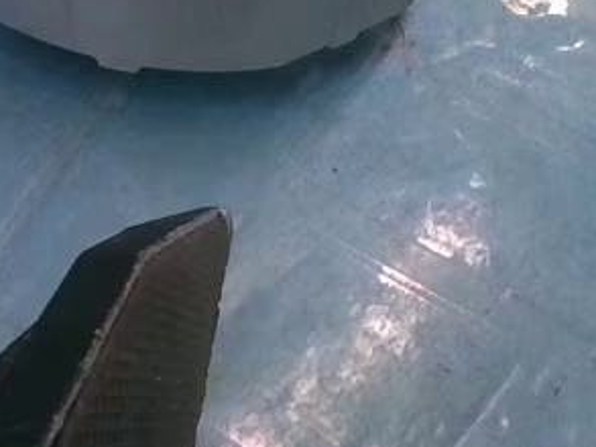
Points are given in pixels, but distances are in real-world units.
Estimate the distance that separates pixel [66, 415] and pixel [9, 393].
The straight-line distance between pixel [66, 415] and pixel [9, 393] is 6 millimetres.
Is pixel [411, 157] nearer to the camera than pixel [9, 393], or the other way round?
In the depth comparison of pixel [9, 393] and pixel [411, 157], the closer one is pixel [9, 393].
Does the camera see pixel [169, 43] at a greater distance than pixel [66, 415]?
Yes
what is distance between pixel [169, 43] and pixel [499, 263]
The straight-line distance between pixel [169, 43] and pixel [499, 263] is 58 millimetres.
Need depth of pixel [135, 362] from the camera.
Pixel [135, 362] has a depth from the camera of 76 millimetres.
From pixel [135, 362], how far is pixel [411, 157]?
The distance from pixel [135, 362] to pixel [411, 157] is 67 millimetres.
